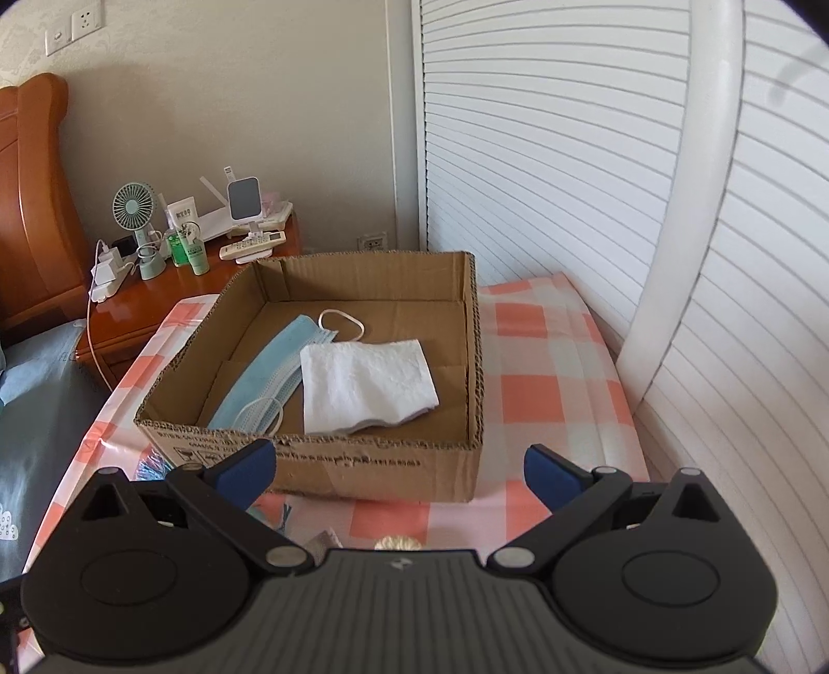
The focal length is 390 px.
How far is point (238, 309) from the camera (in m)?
0.396
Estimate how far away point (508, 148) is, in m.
0.531
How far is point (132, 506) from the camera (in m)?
0.063
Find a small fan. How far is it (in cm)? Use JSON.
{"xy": [133, 204], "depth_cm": 60.2}
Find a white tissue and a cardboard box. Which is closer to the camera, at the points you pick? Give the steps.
White tissue: at (355, 384), depth ≈ 32.2 cm
Cardboard box: at (404, 296), depth ≈ 43.9 cm
Comparison: 32.2 < 43.9
Closer: white tissue
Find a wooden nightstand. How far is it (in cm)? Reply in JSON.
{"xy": [125, 321], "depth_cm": 57.6}
